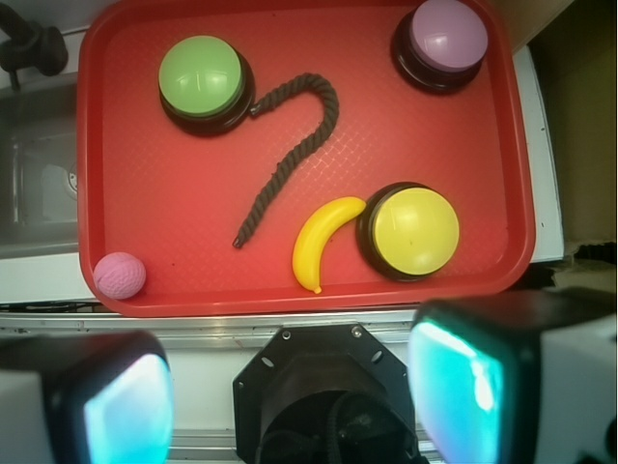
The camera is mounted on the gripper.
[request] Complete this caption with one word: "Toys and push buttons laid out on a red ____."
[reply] Tray
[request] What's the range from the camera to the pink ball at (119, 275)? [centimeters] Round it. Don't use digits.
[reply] Twenty-five centimetres.
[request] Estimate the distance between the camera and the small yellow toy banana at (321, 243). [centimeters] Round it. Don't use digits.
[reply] Twenty-seven centimetres.
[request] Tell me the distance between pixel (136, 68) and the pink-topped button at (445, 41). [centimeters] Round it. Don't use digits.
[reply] Twenty-eight centimetres.
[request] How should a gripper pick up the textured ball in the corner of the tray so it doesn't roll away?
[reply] Grip it gently from both sides.
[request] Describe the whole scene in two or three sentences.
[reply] A red tray holds three dome-topped buttons in green, purple and yellow, along with a dark rope, a yellow banana and a textured pink ball. Part of a gray sink is visible on the left, and dark gripper parts with glowing blue-green areas appear at the bottom.
